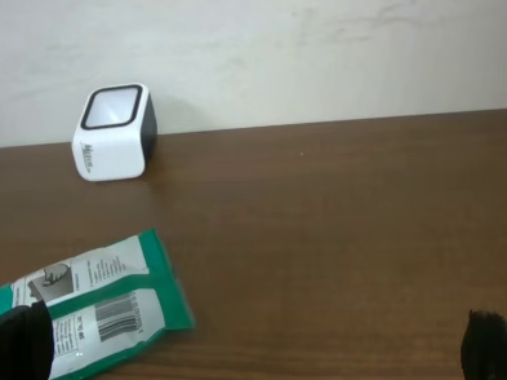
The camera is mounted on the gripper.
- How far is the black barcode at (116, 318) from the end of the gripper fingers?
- about 24.5 cm
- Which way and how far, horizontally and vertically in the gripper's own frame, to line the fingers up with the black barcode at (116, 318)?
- 9.7 cm to the left and 15.1 cm down
